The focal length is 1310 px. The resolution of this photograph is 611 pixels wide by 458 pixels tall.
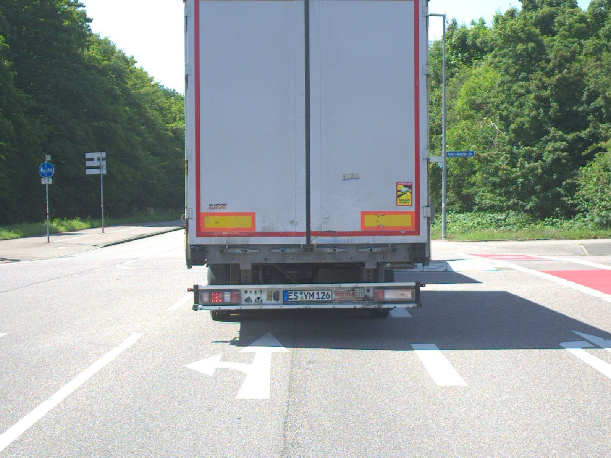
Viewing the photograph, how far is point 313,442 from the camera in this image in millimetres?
8258

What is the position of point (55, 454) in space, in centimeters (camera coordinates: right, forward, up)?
(-151, 794, -136)

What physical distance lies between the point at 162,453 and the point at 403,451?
1.47 metres

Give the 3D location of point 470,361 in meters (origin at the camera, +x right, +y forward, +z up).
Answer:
(1.59, 12.53, -1.27)

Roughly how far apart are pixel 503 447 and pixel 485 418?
1009mm

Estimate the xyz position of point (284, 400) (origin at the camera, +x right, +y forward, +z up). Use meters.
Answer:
(-0.16, 9.87, -1.29)

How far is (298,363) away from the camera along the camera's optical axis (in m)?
12.4

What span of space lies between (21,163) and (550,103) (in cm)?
4020

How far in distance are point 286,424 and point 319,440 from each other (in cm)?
59

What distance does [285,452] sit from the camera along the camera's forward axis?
7.98m

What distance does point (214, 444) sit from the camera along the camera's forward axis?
27.2 ft

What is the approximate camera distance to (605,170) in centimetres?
4586

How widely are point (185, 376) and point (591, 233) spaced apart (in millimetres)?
33352

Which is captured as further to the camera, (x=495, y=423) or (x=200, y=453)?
(x=495, y=423)

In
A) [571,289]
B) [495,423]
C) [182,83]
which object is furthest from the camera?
[571,289]

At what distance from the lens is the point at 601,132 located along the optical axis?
48133mm

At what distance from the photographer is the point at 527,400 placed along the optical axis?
9978 mm

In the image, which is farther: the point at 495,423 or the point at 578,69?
the point at 578,69

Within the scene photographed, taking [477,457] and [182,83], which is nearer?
[477,457]

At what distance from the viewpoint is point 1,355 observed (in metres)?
12.7

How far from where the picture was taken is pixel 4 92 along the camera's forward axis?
257 feet

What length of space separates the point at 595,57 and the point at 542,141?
641cm

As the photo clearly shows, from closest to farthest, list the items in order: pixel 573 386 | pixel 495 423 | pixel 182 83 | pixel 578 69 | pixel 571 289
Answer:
pixel 495 423, pixel 573 386, pixel 182 83, pixel 571 289, pixel 578 69
